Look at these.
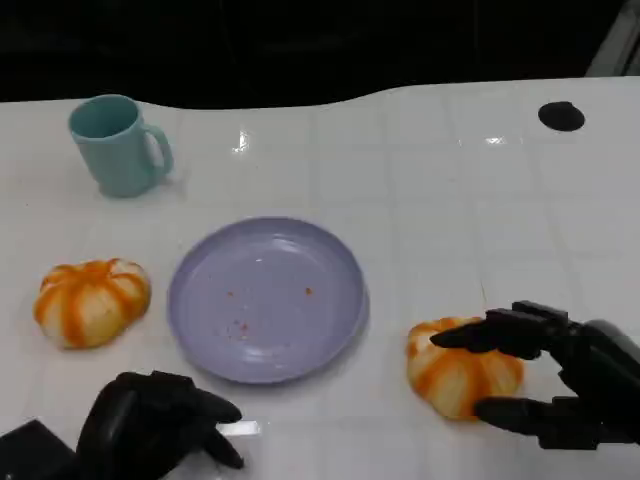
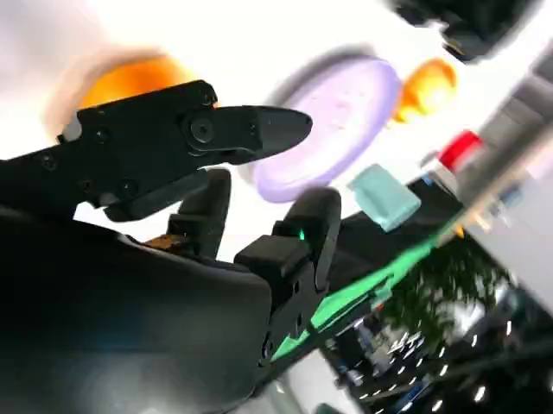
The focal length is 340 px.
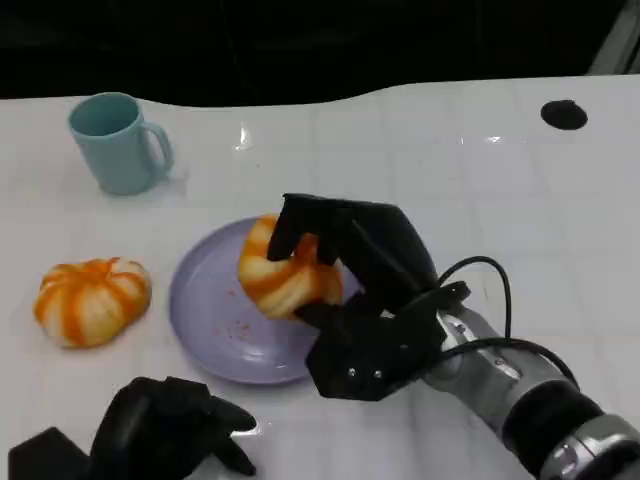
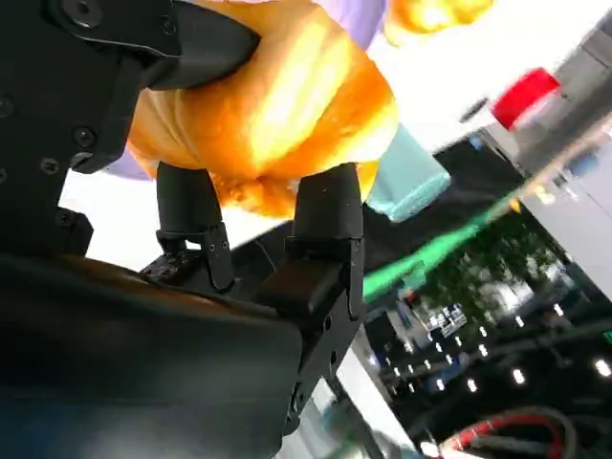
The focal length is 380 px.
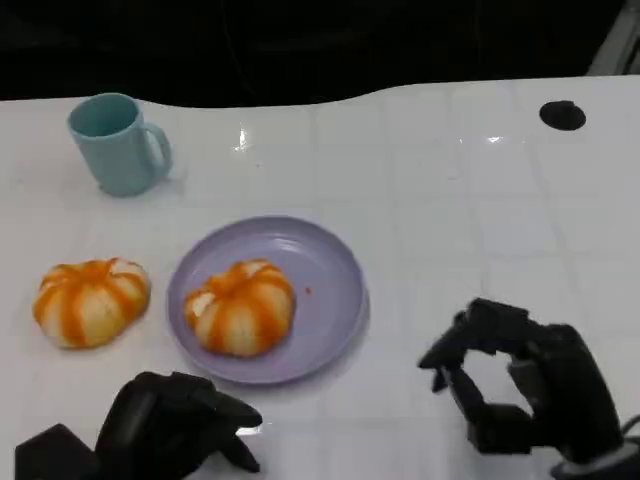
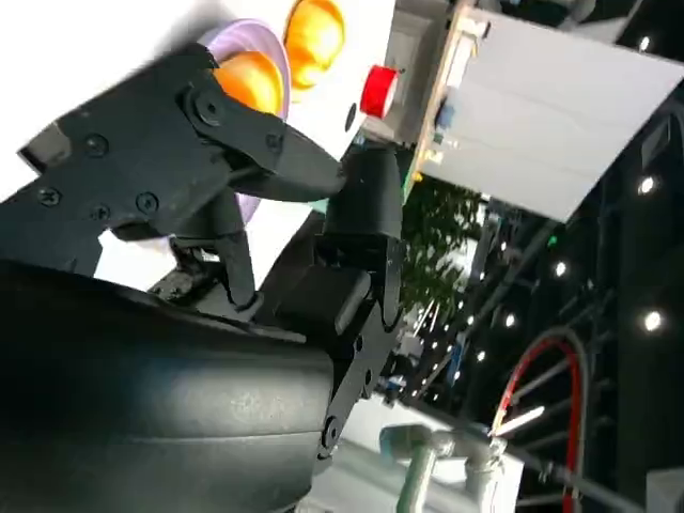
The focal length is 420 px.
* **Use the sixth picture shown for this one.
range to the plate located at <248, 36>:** 32.5 cm
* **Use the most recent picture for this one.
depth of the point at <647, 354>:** 304.3 cm
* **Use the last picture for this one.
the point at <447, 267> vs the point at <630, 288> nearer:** the point at <630, 288>
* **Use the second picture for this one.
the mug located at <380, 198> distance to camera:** 56.3 cm
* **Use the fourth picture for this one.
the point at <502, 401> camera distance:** 446.8 cm
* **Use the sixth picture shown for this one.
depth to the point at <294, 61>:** 42.1 cm
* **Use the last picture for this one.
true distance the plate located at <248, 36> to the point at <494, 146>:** 251.0 cm
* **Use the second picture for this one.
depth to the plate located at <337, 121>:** 40.4 cm
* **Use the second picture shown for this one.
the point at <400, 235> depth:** 105.2 cm
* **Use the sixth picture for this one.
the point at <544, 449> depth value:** 444.2 cm
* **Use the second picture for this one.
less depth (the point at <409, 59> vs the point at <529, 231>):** the point at <409, 59>
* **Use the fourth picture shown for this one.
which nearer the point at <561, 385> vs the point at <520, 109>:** the point at <520, 109>
